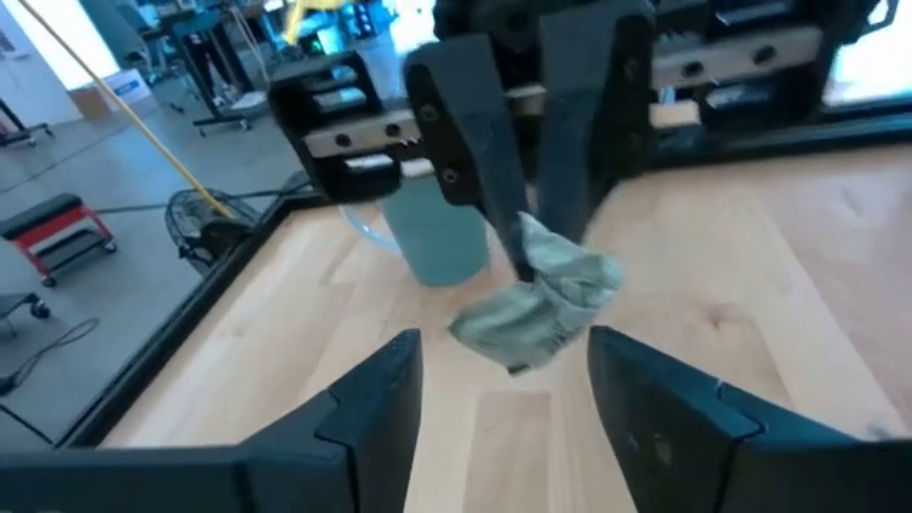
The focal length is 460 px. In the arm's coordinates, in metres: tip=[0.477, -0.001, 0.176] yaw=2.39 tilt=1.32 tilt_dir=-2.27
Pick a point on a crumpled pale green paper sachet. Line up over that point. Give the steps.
Crumpled pale green paper sachet: at (549, 297)
Going straight down, the gripper lands at: (502, 342)
Error right in the image ≈ 0.011 m
Error up in the image ≈ 0.000 m
Image right, in the arm's axes = (cos(yaw), sin(yaw)) = (cos(2.39), sin(2.39)) = (-0.731, 0.683)
Image up, in the arm's axes = (-sin(yaw), cos(yaw)) = (-0.683, -0.731)
Move = error right · image right + error up · image up = 0.011 · (-0.731, 0.683) + 0.000 · (-0.683, -0.731) = (-0.008, 0.008) m
Target = tip + move = (0.477, -0.001) + (-0.008, 0.008) = (0.469, 0.007) m
Distance to move = √((-0.008)² + 0.008²) = 0.011 m
Lined up already (within 0.02 m)? 0.011 < 0.02, so yes
